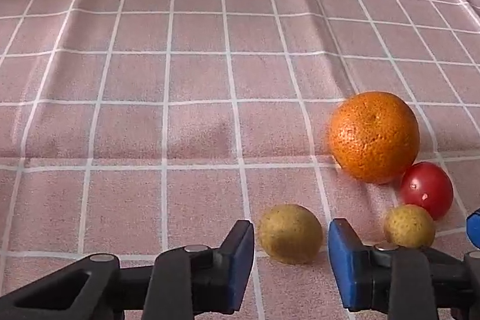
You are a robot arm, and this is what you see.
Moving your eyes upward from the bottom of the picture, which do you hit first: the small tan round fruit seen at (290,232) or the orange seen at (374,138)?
The small tan round fruit.
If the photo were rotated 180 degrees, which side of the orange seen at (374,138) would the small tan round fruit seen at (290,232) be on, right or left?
Right.
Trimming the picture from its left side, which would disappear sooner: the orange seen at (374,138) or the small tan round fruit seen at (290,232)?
The small tan round fruit.
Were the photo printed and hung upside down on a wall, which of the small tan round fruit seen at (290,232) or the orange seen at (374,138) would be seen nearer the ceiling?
The small tan round fruit.
